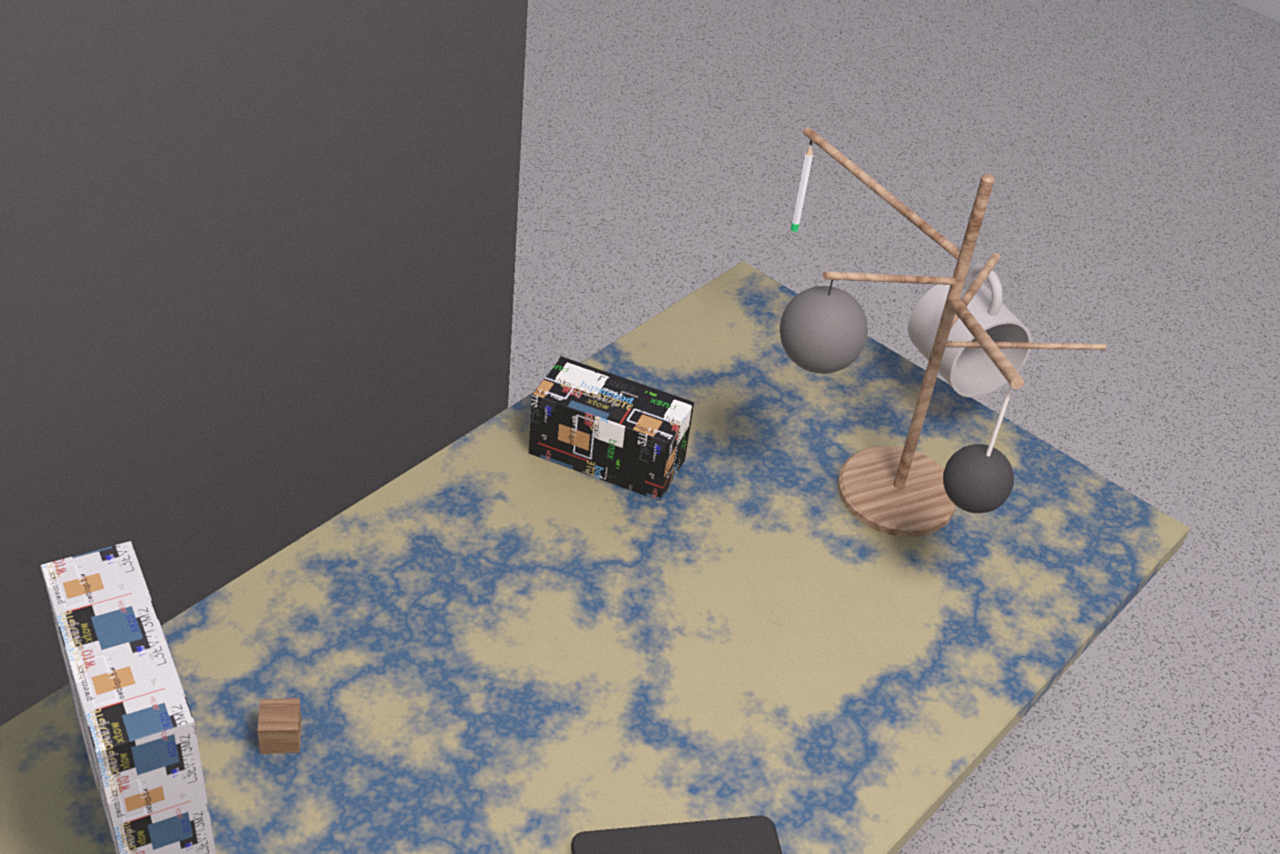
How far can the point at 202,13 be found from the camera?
1466 mm

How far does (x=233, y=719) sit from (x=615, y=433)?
419mm

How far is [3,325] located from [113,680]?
59.8 centimetres

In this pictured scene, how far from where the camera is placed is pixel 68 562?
107.6 cm

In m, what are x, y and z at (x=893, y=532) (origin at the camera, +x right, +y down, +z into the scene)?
(0.234, 0.098, 1.451)

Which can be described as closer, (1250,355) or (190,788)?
(190,788)

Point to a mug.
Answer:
(972, 361)

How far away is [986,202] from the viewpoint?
4.144 ft

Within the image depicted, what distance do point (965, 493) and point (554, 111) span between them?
78.51 inches

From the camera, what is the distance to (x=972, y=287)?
1406 millimetres

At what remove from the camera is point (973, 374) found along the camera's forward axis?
1530 millimetres

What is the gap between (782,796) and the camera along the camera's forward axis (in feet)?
4.049

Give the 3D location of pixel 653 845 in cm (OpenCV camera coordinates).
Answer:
(1.0, 31.5, 118.1)

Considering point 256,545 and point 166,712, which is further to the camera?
point 256,545

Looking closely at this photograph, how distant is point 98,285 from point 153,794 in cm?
68.0

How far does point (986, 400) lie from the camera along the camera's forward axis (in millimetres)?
2560

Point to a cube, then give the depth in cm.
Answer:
[279, 726], 120.2 cm

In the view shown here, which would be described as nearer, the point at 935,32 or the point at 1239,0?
the point at 935,32

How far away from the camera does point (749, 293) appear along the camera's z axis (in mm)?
1707
